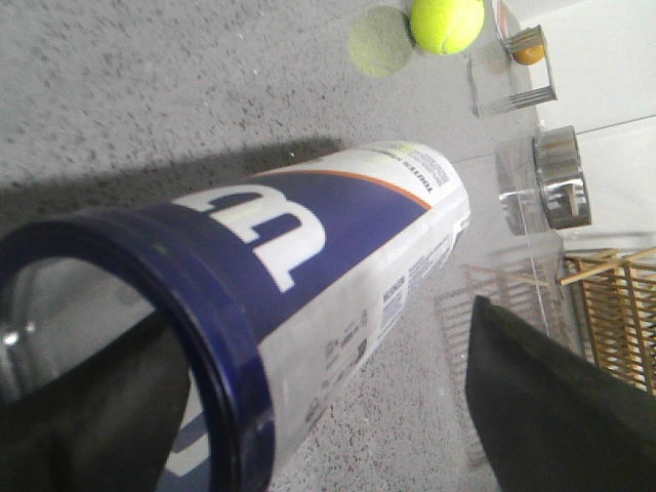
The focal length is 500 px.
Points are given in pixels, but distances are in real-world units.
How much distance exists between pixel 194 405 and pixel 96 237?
3.9 cm

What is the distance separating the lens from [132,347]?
0.086 metres

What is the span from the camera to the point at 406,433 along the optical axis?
12.60 inches

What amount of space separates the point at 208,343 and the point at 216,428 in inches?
0.57

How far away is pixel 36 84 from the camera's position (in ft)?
0.481

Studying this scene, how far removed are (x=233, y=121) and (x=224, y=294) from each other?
0.142m

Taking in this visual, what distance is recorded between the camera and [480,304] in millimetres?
106

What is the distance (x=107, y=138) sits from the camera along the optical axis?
6.47 inches

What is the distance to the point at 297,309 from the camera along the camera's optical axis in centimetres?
11.0

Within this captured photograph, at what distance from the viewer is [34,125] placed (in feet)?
0.472

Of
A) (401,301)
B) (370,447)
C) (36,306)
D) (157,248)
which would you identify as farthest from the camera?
(370,447)

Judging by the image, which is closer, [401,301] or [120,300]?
[120,300]

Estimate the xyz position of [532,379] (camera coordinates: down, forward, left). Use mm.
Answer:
(26, 83, -33)

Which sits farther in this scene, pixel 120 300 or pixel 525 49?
pixel 525 49

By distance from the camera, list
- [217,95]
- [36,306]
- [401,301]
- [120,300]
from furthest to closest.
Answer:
[217,95] → [401,301] → [120,300] → [36,306]

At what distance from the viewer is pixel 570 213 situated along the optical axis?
1139 mm

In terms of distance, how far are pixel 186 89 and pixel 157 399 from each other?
0.460 feet

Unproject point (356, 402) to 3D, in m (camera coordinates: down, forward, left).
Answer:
(0.097, 0.273, -0.015)

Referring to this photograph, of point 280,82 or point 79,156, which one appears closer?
point 79,156

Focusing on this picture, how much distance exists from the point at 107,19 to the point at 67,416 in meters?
0.147

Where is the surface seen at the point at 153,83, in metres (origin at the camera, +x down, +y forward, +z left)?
(-0.051, 0.186, 0.064)

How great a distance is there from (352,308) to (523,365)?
2.05 inches

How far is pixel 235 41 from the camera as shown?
0.234 m
